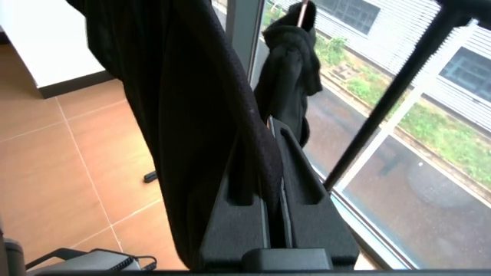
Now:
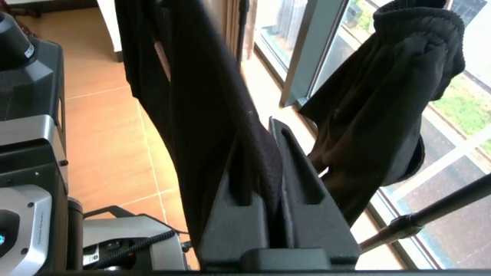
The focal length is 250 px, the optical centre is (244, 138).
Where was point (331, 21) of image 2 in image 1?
[251, 35]
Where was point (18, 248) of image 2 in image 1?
out of view
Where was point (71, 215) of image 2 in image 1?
[11, 256]
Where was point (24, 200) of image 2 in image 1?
out of view
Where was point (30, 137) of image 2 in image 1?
out of view
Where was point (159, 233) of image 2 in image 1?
[116, 263]
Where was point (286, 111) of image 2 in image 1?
hidden
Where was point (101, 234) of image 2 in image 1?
out of view
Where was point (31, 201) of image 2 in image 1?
out of view
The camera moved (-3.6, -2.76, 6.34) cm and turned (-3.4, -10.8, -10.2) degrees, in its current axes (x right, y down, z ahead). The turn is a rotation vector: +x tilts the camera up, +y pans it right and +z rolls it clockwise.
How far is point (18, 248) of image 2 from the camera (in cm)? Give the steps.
Same point in image 1: out of view, so can't triangulate
Depth by eye ≈ 30.1 cm
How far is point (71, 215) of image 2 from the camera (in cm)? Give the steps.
Same point in image 1: (11, 256)
Lens distortion: small
With the camera's turn undone = (11, 256) rotated by (3.4, 10.8, 10.2) degrees = (77, 191)
Disparity in y = 191 - 215 = -24 px
Pixels from centre = 191 - 138 = 53 px
Depth = (focal length * move down - pixels from centre * move ahead) / disparity = (250 * (-2.76) - 53 * 6.34) / (-24) = (-690 - 336.02) / (-24) = -1026.02 / (-24) = 42.8 cm
